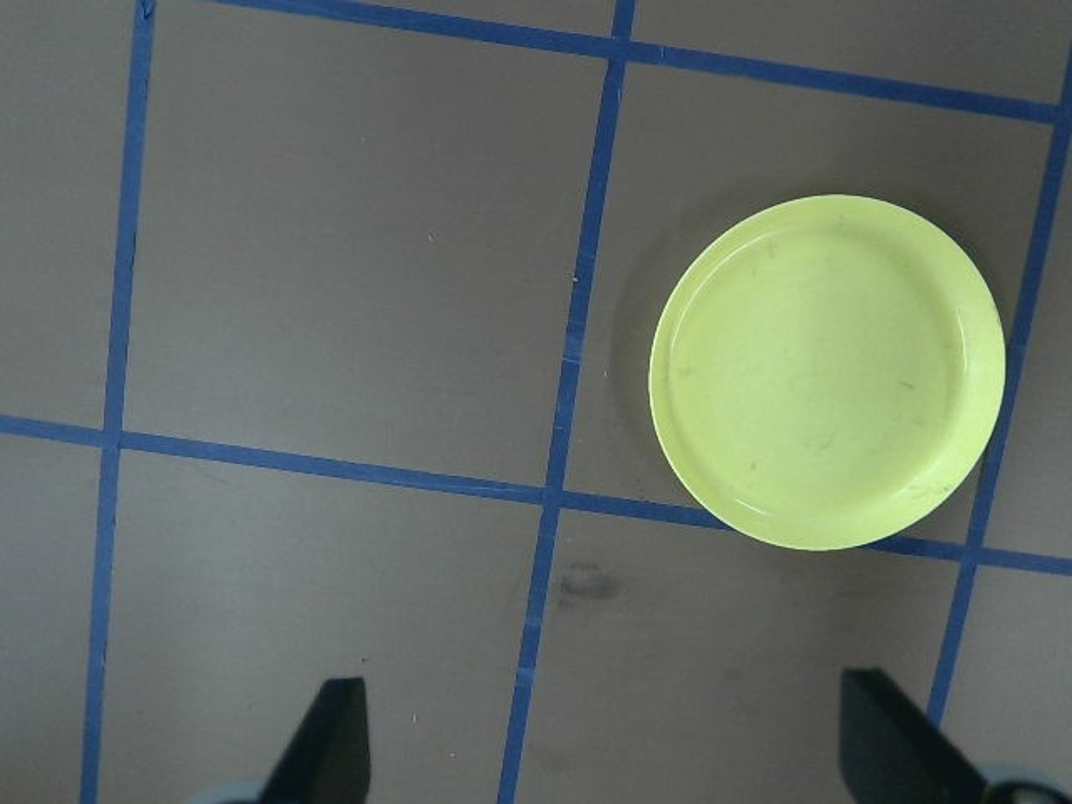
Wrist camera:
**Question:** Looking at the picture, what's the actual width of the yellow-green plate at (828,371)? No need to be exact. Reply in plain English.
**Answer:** Measured across, the yellow-green plate at (828,371) comes to 19 centimetres.

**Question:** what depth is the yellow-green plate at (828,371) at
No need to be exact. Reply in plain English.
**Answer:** The distance from the camera to the yellow-green plate at (828,371) comes out to 42 centimetres.

